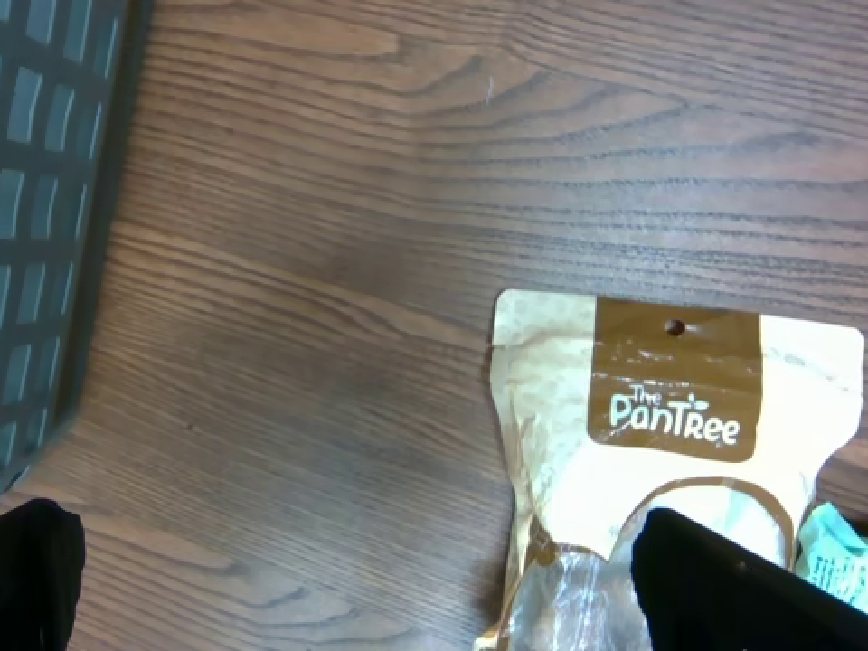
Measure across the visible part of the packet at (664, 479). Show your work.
Physical span ≈ 13.1 cm
Opposite edges: (508, 470), (813, 488)
Span in the image = √((813 − 508)² + (488 − 470)²) = 306 px
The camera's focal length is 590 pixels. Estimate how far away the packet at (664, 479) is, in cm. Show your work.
Depth = focal length × physical span / span in the image = 590 × 13.1 / 306 = 25.3 cm
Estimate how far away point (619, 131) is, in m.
0.263
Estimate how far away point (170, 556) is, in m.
0.332
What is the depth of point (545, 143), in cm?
27.0
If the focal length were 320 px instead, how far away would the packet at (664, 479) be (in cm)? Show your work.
Depth = focal length × physical span / span in the image = 320 × 13.1 / 306 = 13.7 cm
